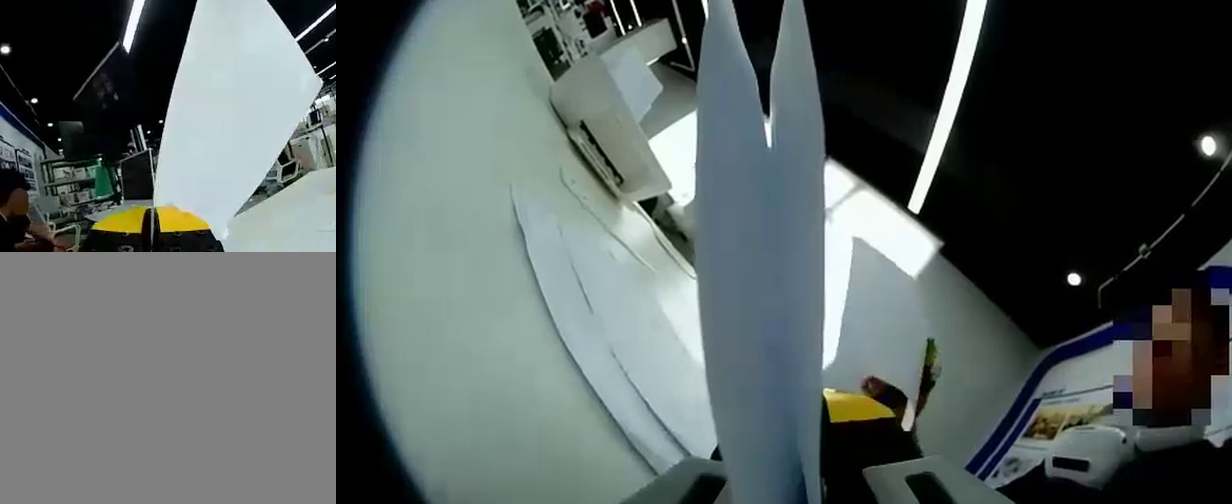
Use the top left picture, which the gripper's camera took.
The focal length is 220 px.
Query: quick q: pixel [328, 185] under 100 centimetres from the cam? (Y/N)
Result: Y.
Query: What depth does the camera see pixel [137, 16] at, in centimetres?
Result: Roughly 206.2 centimetres.
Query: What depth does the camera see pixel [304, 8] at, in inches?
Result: Its depth is about 112.4 inches.
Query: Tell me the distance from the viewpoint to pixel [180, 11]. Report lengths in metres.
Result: Close to 2.548 metres.
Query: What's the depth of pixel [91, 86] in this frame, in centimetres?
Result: Pixel [91, 86] sits about 109.8 centimetres away.
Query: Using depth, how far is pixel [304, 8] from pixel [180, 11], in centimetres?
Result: My estimate is 227.9 centimetres.
